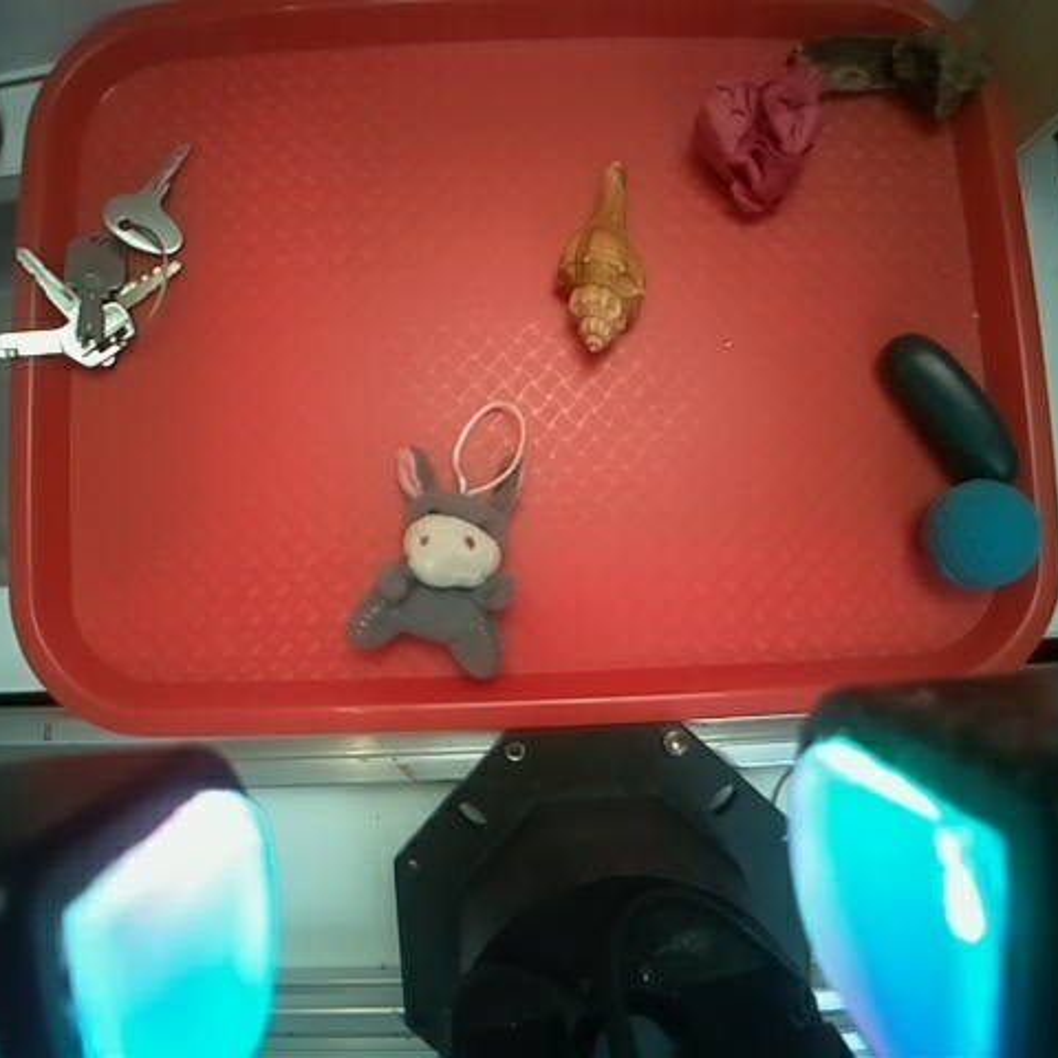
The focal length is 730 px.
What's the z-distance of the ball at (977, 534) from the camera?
25.9 centimeters
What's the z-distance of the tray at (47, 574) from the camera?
27.0 centimeters
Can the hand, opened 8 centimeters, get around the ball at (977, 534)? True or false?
true
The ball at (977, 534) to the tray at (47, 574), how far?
35.0 centimeters
